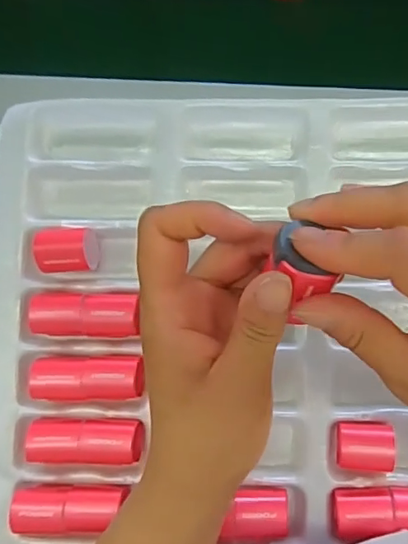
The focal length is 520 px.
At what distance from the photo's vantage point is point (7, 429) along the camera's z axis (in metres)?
0.38

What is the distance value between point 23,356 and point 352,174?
0.26m

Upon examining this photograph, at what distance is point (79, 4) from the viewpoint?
130.8 cm

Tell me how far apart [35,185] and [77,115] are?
0.06 meters

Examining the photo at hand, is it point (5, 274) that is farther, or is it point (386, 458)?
point (5, 274)

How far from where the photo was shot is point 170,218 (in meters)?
0.22

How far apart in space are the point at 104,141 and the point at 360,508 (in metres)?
0.32

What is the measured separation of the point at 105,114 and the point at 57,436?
0.760ft

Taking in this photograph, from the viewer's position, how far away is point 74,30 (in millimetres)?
1335

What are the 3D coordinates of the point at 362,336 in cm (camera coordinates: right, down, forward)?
(6.5, 2.7, 20.6)

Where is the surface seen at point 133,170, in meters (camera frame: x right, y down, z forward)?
(-0.051, -0.075, 0.397)

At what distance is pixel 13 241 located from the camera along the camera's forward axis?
391 millimetres

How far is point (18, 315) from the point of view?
38.4 centimetres

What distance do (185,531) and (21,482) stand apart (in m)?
0.18

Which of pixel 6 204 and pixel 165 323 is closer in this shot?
pixel 165 323

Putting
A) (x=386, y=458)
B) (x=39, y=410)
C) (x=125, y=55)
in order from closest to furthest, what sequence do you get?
(x=386, y=458)
(x=39, y=410)
(x=125, y=55)

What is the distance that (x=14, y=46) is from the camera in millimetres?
1286

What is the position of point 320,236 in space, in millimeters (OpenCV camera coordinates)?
(46, -14, 199)

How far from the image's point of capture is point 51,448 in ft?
1.17

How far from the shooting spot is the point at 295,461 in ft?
1.19

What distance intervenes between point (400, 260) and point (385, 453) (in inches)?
7.79

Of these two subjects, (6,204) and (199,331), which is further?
(6,204)

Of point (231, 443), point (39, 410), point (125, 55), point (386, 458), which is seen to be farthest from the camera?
point (125, 55)
